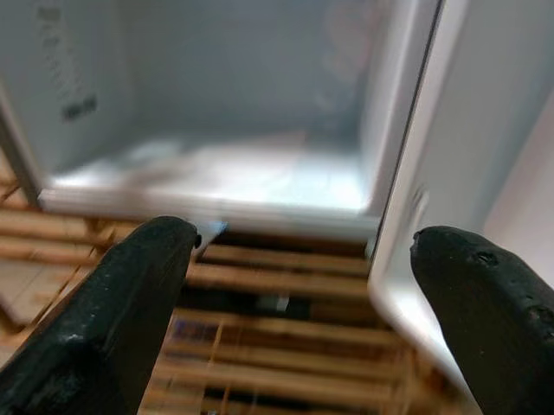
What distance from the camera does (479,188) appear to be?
0.590 feet

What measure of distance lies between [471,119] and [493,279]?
11.2 centimetres

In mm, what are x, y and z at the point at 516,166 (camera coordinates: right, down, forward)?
(116, -18, 167)

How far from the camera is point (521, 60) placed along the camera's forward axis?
145mm

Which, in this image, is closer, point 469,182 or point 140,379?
point 140,379

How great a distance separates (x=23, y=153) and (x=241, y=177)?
224mm

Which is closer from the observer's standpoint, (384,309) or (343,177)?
(384,309)

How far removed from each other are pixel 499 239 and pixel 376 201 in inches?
5.59

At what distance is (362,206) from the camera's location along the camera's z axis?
1.091 ft

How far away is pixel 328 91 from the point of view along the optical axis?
461mm

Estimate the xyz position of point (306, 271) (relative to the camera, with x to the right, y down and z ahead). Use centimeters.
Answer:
(2.9, 6.3, 32.7)

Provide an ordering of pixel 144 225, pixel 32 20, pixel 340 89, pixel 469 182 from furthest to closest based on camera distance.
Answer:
pixel 340 89 > pixel 32 20 > pixel 469 182 > pixel 144 225

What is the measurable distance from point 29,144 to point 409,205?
14.96 inches

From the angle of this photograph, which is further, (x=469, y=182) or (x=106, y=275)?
(x=469, y=182)

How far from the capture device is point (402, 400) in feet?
1.398

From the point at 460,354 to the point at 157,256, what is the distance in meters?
0.072

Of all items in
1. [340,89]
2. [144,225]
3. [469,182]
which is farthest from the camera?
[340,89]

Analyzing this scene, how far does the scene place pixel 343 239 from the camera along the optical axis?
1.151ft

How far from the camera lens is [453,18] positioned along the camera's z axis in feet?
0.425

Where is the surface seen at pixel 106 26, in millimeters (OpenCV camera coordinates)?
(-212, -221, 434)

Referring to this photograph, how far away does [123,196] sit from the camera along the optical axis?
0.365 metres

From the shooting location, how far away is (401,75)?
0.849 ft

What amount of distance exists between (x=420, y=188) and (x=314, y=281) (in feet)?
0.554
